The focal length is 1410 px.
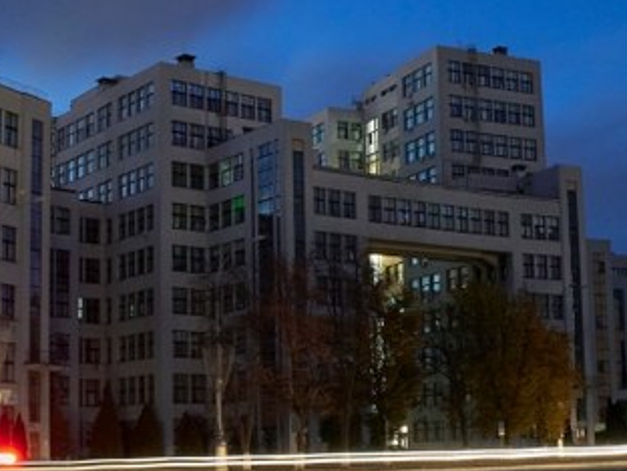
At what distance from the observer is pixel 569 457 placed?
68263 millimetres

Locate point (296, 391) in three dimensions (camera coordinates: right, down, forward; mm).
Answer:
(-924, 7757, 71362)

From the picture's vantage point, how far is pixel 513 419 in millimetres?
80533

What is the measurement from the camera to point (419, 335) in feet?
269

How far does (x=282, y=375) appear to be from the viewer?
72.1 metres

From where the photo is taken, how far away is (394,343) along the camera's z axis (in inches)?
3045

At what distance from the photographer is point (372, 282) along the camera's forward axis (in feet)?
259

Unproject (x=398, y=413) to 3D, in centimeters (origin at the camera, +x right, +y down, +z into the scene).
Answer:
(452, 973, 7939)

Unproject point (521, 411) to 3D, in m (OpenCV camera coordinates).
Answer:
(11.15, 9.60, 80.46)

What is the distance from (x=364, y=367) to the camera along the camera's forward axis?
3026 inches

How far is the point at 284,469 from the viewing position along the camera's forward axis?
58971 mm

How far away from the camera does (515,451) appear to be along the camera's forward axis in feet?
218
